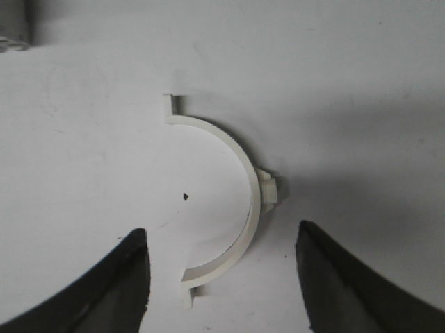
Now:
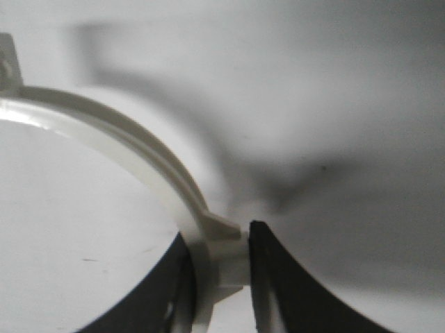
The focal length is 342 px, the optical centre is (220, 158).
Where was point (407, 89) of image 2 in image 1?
[288, 127]
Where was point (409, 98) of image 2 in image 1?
[290, 131]
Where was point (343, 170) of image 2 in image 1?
[267, 166]
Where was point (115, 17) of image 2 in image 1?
[160, 98]
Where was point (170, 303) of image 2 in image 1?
on the gripper
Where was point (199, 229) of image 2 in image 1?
moved
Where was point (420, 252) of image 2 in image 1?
[309, 208]
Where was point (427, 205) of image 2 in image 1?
[307, 181]
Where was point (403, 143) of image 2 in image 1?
[291, 151]
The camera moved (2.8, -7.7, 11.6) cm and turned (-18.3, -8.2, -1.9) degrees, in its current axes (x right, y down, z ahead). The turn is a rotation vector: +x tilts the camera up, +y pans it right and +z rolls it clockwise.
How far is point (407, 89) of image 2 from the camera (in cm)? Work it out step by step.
Match in image 1: (288, 127)
Lens distortion: small
Corrected for the turn = (288, 127) rotated by (18.3, 8.2, 1.9) degrees = (353, 9)
Parallax in y = 9 − 89 = -80 px
Pixels from centre = 9 − 158 = -149 px
Depth = (focal length × move down − pixels from centre × move ahead) / parallax = (342 × (-7.7) − (-149) × 11.6) / (-80) = (-2633.4 − (-1728.4)) / (-80) = -905 / (-80) = 11.3 cm
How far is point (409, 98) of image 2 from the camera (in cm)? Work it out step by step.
Match in image 1: (290, 131)
Lens distortion: small
Corrected for the turn = (290, 131) rotated by (18.3, 8.2, 1.9) degrees = (354, 14)
Parallax in y = 14 − 98 = -84 px
Pixels from centre = 14 − 158 = -144 px
Depth = (focal length × move down − pixels from centre × move ahead) / parallax = (342 × (-7.7) − (-144) × 11.6) / (-84) = (-2633.4 − (-1670.4)) / (-84) = -963 / (-84) = 11.5 cm
